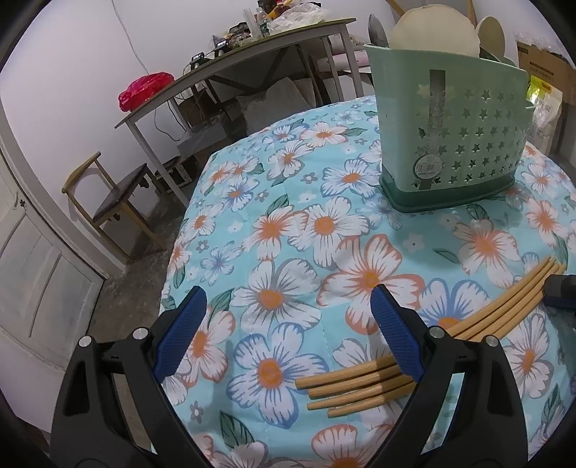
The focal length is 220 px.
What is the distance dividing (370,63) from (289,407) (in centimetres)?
24.0

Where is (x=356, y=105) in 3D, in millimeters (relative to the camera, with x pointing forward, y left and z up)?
(320, -114, 209)

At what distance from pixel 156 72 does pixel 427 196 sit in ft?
8.373

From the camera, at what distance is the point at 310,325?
13.8cm

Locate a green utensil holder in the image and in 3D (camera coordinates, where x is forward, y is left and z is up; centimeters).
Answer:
(450,137), at (12.0, -11.8, 6.7)

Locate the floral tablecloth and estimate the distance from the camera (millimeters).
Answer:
(288,252), 176 millimeters

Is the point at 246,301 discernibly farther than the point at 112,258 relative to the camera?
No

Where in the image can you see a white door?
(32, 259)

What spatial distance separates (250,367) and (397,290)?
11.1cm

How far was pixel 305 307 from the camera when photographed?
0.480ft

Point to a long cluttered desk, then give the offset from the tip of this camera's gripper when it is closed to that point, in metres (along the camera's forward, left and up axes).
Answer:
(252, 54), offset (0.532, 0.144, 0.721)

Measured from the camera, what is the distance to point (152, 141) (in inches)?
60.98

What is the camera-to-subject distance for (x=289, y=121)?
1.155 feet

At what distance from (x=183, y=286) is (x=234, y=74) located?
6.074 ft

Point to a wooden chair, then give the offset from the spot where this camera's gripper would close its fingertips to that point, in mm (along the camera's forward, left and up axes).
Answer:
(115, 202), offset (730, 879, 171)

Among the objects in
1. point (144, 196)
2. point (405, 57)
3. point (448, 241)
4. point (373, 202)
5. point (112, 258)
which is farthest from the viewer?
point (144, 196)

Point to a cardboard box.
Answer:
(547, 68)

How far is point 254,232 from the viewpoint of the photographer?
0.215m

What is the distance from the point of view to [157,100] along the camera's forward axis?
0.752 meters

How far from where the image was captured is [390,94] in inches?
4.71

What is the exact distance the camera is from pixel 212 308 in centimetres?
16.2

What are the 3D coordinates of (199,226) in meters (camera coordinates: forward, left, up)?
(0.265, 0.113, 0.003)

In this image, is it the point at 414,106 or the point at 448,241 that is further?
the point at 448,241
